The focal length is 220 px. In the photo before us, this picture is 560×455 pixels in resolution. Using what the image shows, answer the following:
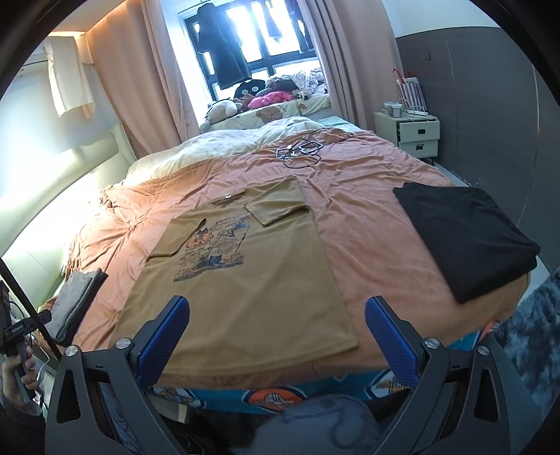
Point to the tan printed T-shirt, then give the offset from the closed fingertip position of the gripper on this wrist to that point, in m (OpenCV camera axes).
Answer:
(245, 287), offset (-0.066, 0.061, 0.297)

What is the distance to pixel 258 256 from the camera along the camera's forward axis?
0.489m

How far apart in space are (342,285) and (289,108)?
66.38 inches

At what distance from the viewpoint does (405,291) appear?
327mm

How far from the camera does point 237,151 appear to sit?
3.927ft

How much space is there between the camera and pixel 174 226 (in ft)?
2.505

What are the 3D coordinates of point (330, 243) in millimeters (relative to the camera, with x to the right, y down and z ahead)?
(108, 13, 467)

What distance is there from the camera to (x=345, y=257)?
1.390 ft

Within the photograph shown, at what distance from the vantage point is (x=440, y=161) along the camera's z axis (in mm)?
1323

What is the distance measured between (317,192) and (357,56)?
4.714 feet

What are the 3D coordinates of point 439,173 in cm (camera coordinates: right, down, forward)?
(50.0, -20.0, 55.4)

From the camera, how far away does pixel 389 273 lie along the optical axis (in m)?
0.363

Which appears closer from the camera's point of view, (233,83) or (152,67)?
(152,67)

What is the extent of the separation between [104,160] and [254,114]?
138.1cm

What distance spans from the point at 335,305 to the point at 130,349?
323 millimetres

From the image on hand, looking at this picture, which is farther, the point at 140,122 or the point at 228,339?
the point at 140,122

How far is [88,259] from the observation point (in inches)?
31.00
